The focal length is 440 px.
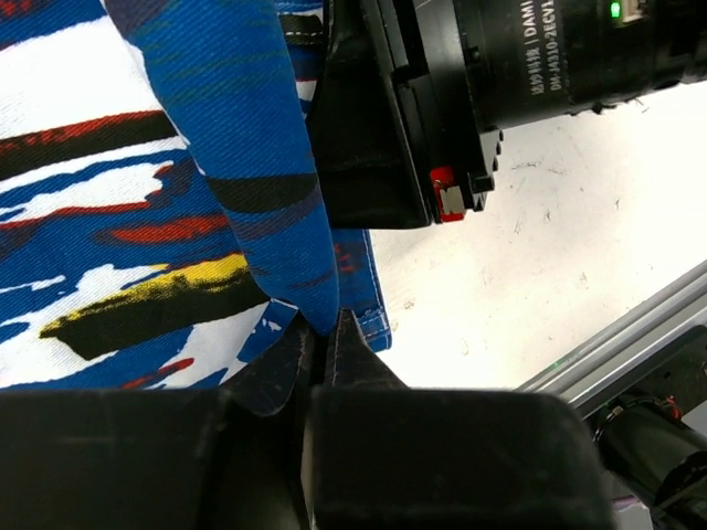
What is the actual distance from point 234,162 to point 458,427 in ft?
0.333

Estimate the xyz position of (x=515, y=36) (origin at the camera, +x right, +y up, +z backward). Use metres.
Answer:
(0.048, 0.065, -0.120)

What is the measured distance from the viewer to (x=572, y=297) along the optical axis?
11.48 inches

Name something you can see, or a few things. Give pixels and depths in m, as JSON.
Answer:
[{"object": "trousers", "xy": [238, 155], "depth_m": 0.116}]

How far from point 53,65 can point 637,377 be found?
1.340 feet

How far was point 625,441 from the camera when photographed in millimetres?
307

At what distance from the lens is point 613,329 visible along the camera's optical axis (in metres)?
0.314

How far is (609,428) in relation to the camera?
0.321m

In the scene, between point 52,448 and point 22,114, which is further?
point 22,114

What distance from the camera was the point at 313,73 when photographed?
0.165m

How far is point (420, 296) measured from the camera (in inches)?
10.13

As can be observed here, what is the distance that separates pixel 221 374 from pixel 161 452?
195mm

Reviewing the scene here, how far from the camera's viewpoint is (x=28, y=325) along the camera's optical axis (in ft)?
0.590

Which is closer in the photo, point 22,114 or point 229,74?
point 229,74

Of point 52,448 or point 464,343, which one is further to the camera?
point 464,343

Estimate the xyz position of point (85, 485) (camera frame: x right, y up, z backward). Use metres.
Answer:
(-0.018, -0.015, -0.030)

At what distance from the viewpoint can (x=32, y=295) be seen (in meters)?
0.176

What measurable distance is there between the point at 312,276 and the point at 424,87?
68 millimetres
